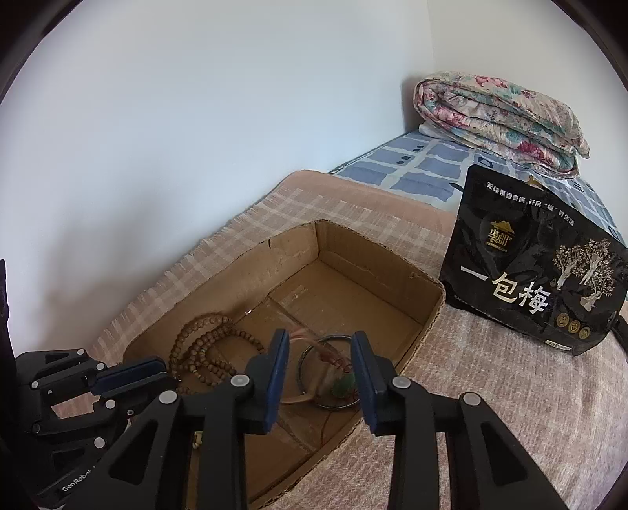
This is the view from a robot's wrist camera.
the spot at <417, 358> depth (from camera) (cm): 20
less depth (the spot at <280, 130> vs the spot at <214, 252>): spot at <214, 252>
true distance the spot at <151, 273> to the spot at <417, 358> (cm): 38
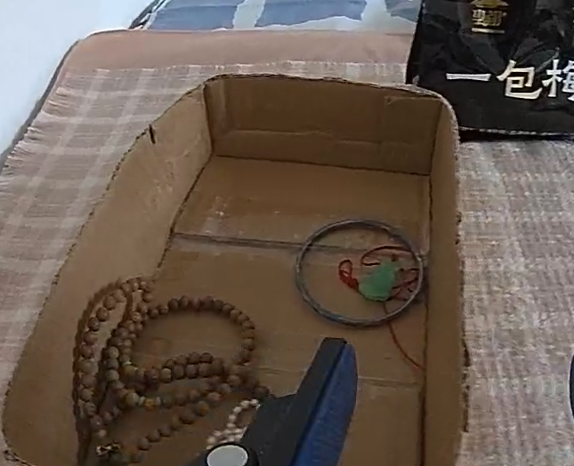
the spot at <189, 261> depth (from camera) (cm): 31
less depth (the spot at <85, 362> vs the spot at <302, 47>): spot at <85, 362>
true distance the spot at <258, 302> to the spot at <407, 168> (cm): 14
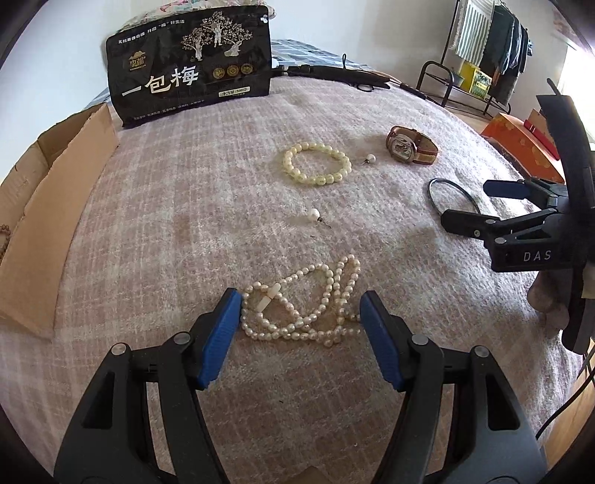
the spot at <161, 96> depth (from camera) (cm): 23
less depth (the spot at <242, 58> vs the spot at <227, 287>): spot at <227, 287>
true distance the spot at <242, 58> to the spot at <227, 287> (cm): 30
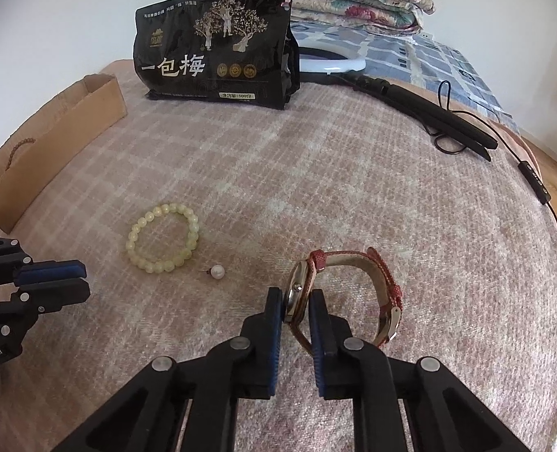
the spot at <316, 401> depth (from camera) (cm): 11
less depth (the spot at <105, 290> vs the spot at <317, 62>): spot at <105, 290>
true distance the spot at <141, 112> to the spot at <142, 264> (cm): 25
